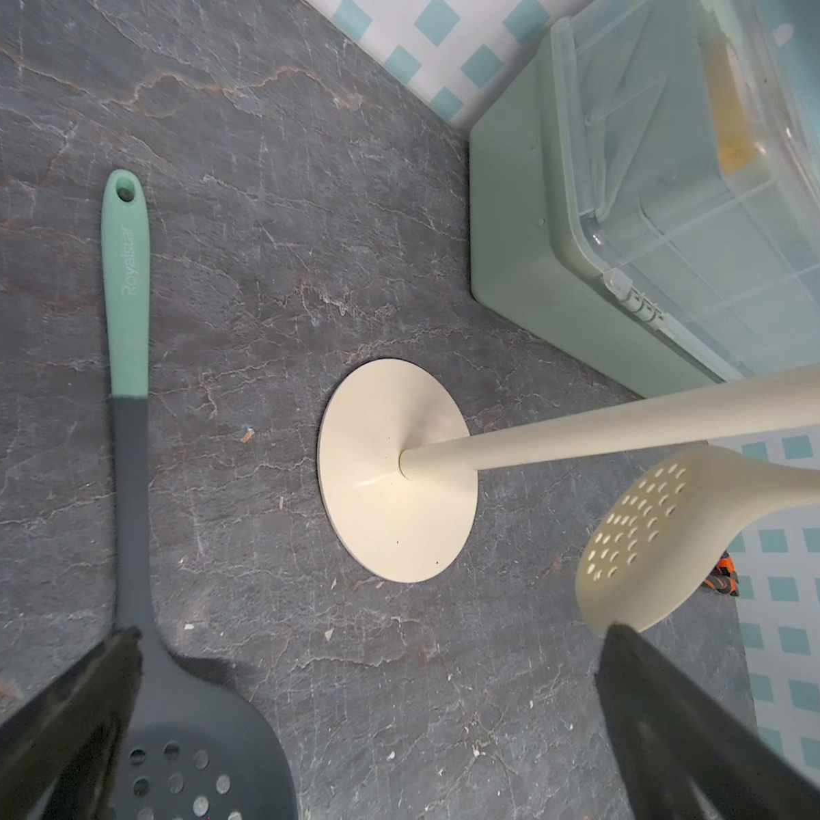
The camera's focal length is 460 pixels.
For alignment with the cream slotted spoon @ column 657, row 544, what lateral step should the arm take? Round it. Write numbers in words. five inches right
How far does the hand have to reach forward to get level with the cream slotted spoon @ column 657, row 544? Round it. Write numbers in words. three inches
